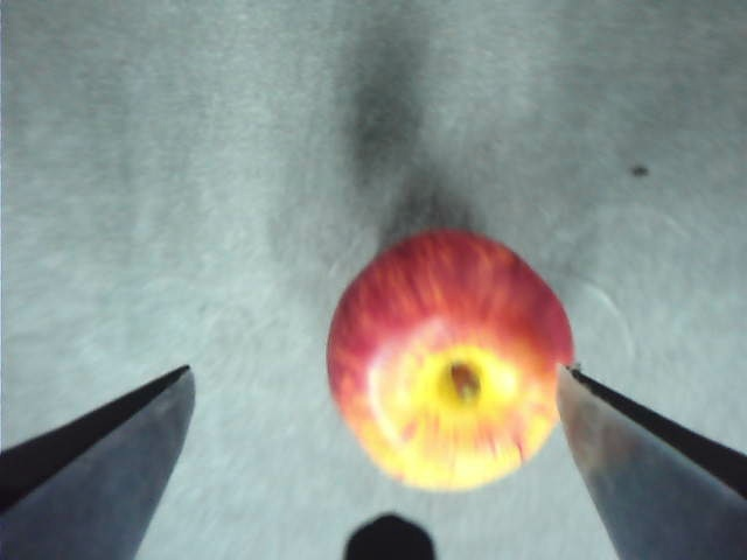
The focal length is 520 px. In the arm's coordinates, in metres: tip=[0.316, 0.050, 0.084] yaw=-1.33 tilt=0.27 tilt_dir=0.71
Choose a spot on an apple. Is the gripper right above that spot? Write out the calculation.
Apple: pixel (449, 355)
Where the gripper would land: (385, 371)
Error right in the image ≈ 0.017 m
Error up in the image ≈ 0.005 m
Image right, in the arm's axes = (cos(yaw), sin(yaw)) = (cos(-1.33), sin(-1.33)) = (0.238, -0.971)
Image up, in the arm's axes = (-sin(yaw), cos(yaw)) = (0.971, 0.238)
Move = error right · image right + error up · image up = 0.017 · (0.238, -0.971) + 0.005 · (0.971, 0.238) = (0.009, -0.015) m
New position = tip + move = (0.316, 0.050) + (0.009, -0.015) = (0.325, 0.035) m
Length of the move = √(0.009² + (-0.015)²) = 0.017 m
Lined up (within 0.02 m)? 0.017 < 0.02, so yes
